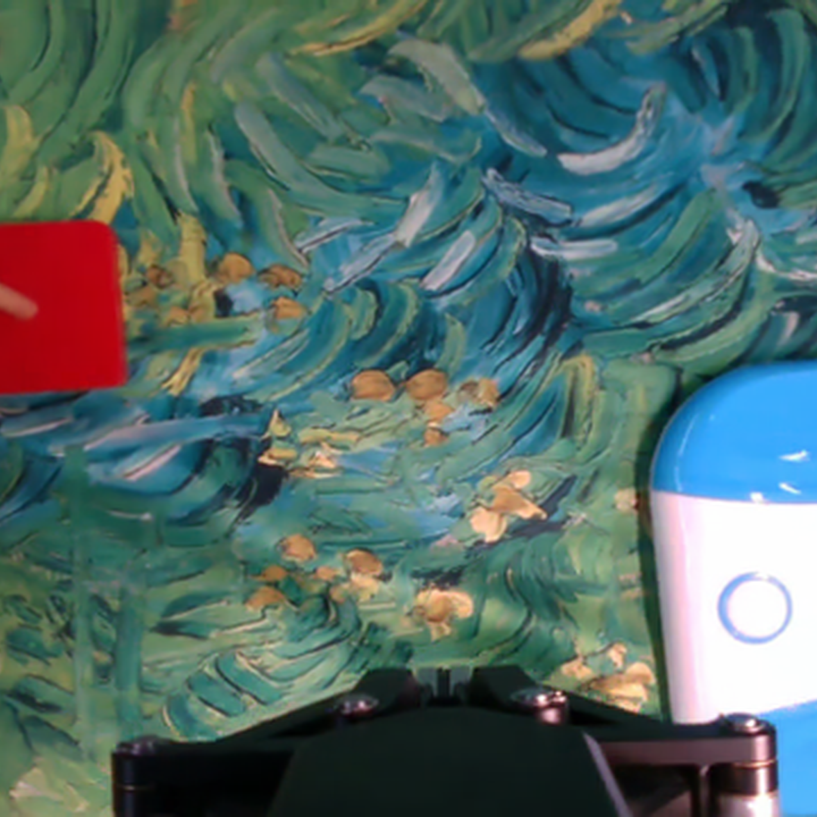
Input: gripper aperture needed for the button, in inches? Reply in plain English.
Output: Somewhere near 1.0 inches.
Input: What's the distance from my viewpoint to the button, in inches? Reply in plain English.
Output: Approximately 15.0 inches.
